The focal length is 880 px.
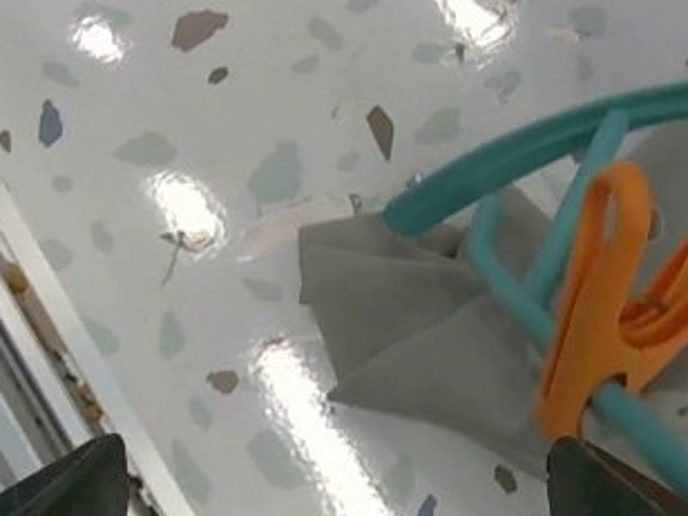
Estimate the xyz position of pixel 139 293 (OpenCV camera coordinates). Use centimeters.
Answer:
(-7.3, 1.3, 31.3)

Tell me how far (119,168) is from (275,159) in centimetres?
5.6

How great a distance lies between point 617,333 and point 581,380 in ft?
0.04

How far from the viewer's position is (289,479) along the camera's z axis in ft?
1.00

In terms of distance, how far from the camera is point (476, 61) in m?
0.30

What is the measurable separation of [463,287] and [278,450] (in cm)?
9.0

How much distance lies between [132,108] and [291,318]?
93 millimetres

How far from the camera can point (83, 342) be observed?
1.035 feet

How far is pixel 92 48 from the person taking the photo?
1.044 feet

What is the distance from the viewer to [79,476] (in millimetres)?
121

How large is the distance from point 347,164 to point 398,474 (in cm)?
10.8

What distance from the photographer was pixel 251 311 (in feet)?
1.01

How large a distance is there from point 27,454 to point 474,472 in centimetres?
16.1

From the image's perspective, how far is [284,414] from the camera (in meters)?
0.30

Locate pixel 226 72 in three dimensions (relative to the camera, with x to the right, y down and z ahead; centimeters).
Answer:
(-4.0, -6.3, 31.1)

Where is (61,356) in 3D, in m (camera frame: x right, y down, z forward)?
(-0.103, 0.036, 0.317)

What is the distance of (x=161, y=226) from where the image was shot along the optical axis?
0.31m

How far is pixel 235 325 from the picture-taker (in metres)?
0.31
